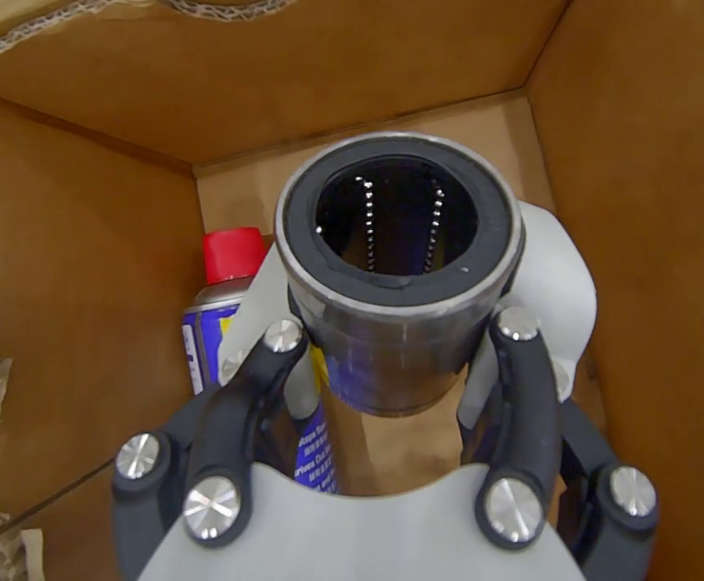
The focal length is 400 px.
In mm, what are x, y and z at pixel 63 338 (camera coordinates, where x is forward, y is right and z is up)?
(157, -110, -18)

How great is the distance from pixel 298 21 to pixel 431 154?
0.081 m

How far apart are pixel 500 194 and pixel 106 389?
0.170 m

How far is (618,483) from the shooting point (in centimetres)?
7.2

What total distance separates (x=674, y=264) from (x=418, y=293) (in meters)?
0.109

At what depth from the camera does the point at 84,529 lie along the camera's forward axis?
0.506ft

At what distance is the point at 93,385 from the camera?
16.7 cm

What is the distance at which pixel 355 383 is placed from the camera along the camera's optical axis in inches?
4.14

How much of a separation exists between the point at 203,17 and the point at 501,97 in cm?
17.0

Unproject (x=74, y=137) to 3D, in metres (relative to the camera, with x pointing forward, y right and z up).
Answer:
(0.171, -0.123, 0.067)

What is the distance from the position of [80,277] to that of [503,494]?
0.173m

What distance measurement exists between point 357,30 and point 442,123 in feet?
0.334

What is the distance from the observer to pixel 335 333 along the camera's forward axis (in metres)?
0.086

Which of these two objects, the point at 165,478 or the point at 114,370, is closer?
the point at 165,478

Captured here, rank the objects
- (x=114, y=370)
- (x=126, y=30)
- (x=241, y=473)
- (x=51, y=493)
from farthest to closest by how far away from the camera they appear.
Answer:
(x=114, y=370) > (x=51, y=493) > (x=126, y=30) > (x=241, y=473)

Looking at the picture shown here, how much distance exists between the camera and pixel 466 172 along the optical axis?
0.089m

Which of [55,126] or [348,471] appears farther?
[348,471]

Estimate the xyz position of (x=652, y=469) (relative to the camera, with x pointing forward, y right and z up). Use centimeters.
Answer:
(17.7, 13.5, -8.3)

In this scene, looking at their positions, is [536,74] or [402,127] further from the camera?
[402,127]

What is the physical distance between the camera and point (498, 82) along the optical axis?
20.3cm

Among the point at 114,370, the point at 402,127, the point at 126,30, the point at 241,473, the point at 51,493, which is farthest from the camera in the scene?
the point at 402,127

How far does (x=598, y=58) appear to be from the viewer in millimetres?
134

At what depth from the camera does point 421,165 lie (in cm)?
9.3
